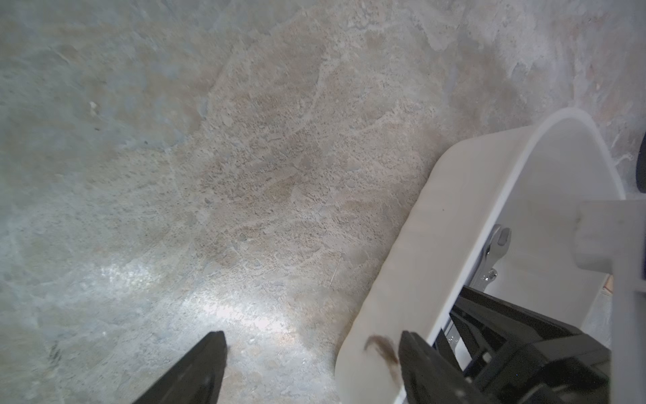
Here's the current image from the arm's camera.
The range from the camera to pixel (545, 111) is 21.4 cm.
From the viewpoint of this photo, pixel (573, 249) is 17.6 cm away.
Along the camera's viewing axis, pixel (435, 193) is 15.6 cm out.
The distance from the camera to pixel (251, 336) is 14.9 cm.
From where the picture was taken, pixel (397, 334) is about 13.2 cm away.
In camera coordinates, pixel (530, 234) has a depth of 19.9 cm.
